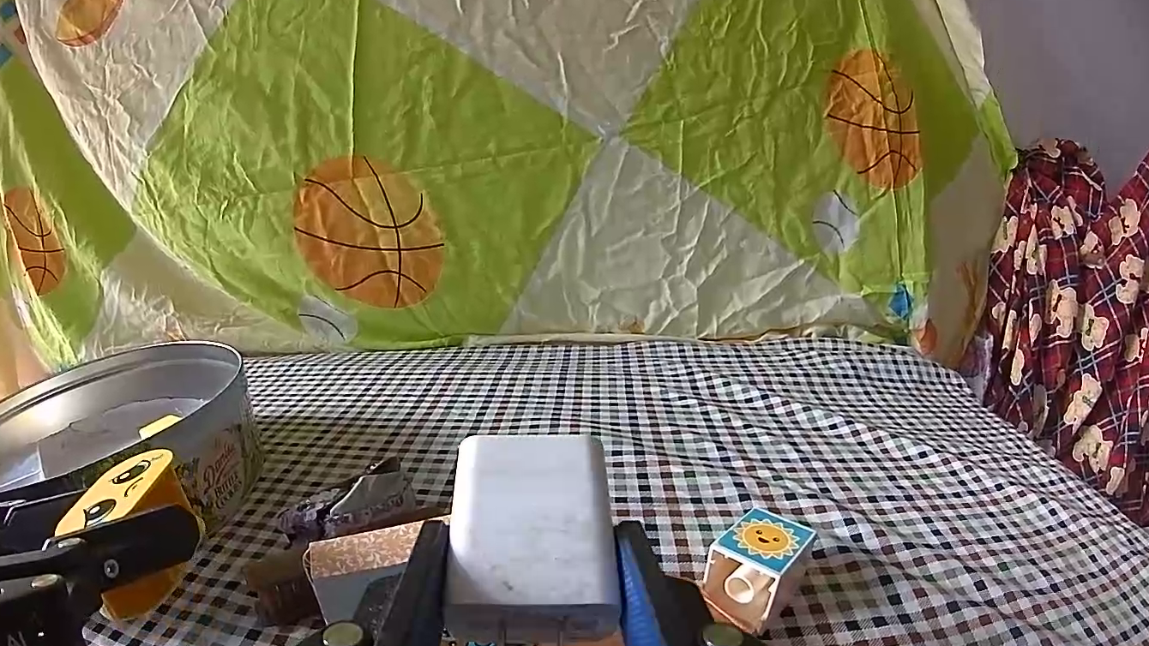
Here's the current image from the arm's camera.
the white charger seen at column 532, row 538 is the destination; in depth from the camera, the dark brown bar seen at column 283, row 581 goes closer
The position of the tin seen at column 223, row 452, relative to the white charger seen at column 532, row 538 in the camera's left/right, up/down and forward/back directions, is 6.7 inches to the left, 0.0 inches up and 5.8 inches forward.
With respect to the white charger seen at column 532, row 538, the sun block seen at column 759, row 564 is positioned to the right in the frame.
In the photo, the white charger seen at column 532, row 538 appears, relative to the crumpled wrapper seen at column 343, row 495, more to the right.
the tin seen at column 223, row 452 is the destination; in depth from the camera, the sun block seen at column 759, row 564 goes farther
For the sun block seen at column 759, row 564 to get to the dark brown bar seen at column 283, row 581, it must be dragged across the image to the left.
